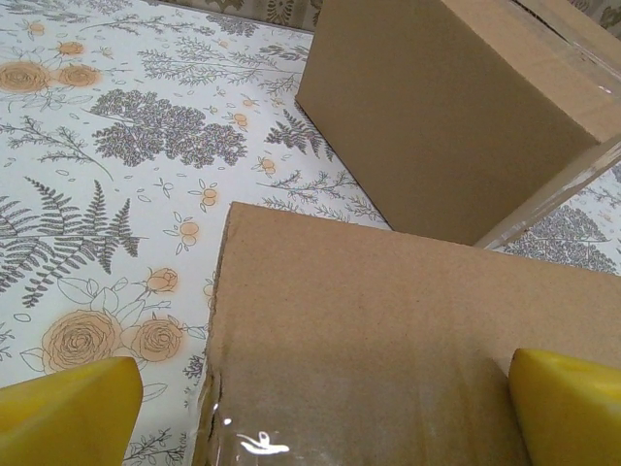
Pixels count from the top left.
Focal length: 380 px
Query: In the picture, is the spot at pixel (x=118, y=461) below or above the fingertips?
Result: below
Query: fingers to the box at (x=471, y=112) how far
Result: 20.0cm
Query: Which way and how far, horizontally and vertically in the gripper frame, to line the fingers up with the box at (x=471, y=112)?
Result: 9.5cm right; 3.8cm up
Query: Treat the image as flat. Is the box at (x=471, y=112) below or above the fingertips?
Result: above
